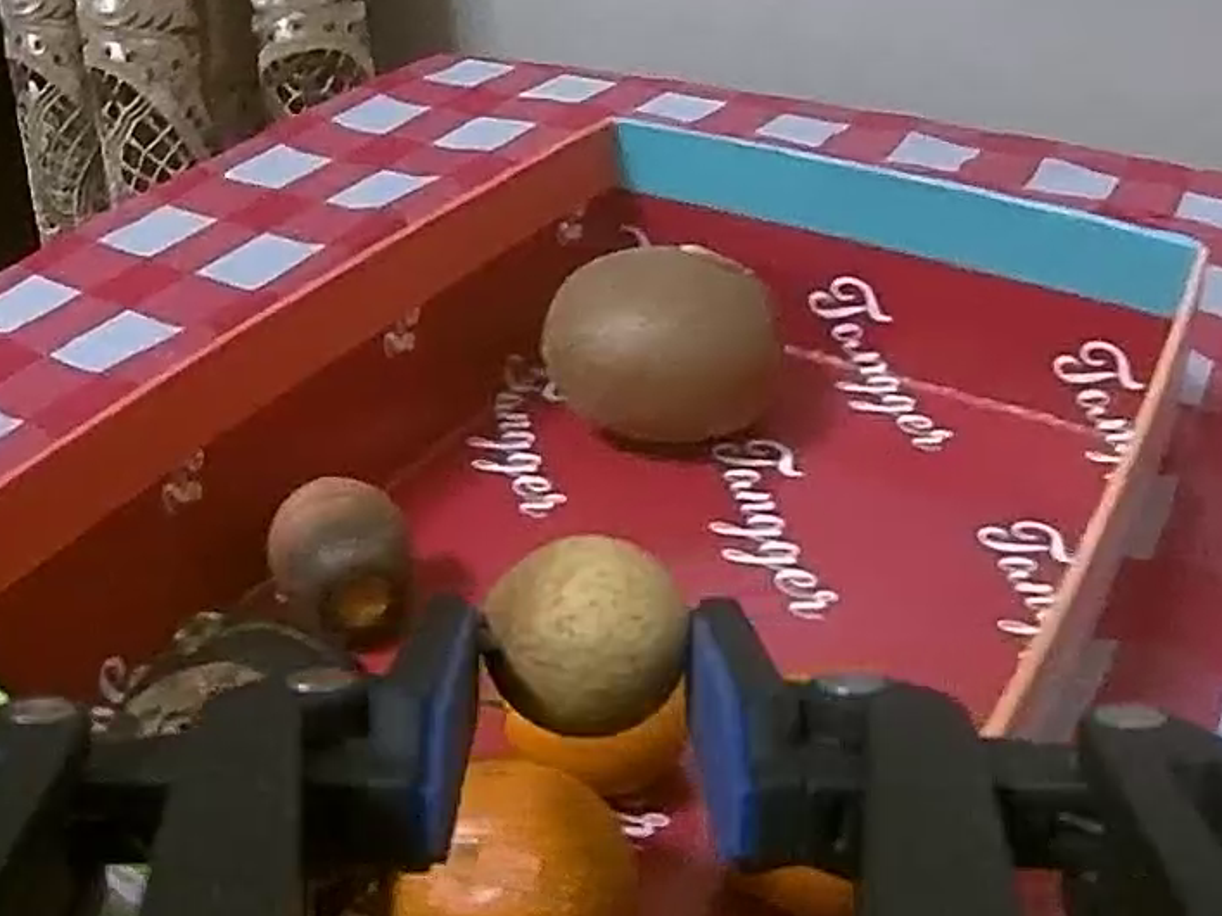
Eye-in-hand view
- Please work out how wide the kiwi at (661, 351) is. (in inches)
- around 2.3 in
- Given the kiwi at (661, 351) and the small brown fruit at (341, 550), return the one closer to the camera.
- the small brown fruit
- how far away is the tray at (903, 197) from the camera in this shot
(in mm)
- around 316 mm
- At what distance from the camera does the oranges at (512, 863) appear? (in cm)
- around 16.7 cm
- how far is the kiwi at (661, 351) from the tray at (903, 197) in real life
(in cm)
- around 7.6 cm
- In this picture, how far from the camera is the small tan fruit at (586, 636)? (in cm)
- around 12.4 cm
